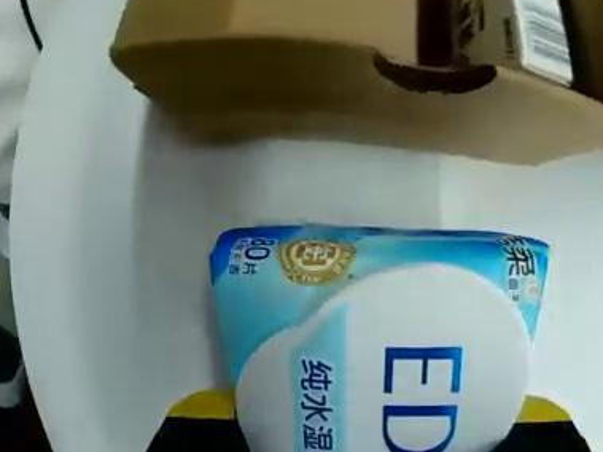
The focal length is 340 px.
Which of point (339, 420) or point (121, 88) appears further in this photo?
point (121, 88)

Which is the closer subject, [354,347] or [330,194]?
[354,347]

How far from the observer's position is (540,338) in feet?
0.511

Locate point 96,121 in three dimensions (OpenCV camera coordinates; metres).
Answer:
(-0.117, -0.058, 0.155)

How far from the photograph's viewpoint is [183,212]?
15.6cm

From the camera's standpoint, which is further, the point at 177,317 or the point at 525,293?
the point at 177,317

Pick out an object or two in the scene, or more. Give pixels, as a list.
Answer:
- box [299, 29]

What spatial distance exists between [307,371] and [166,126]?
0.138m

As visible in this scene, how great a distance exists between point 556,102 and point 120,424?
25.6 centimetres

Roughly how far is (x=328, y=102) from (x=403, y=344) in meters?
0.070

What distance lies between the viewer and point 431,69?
0.229 ft

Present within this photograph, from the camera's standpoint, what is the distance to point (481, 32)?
0.114 meters

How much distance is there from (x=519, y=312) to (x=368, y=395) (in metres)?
0.040

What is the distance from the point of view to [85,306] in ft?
0.517

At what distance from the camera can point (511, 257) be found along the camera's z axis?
0.072 meters

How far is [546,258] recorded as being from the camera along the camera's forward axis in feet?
0.233

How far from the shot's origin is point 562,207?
0.154m

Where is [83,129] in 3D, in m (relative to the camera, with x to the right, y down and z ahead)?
(-0.126, -0.055, 0.156)
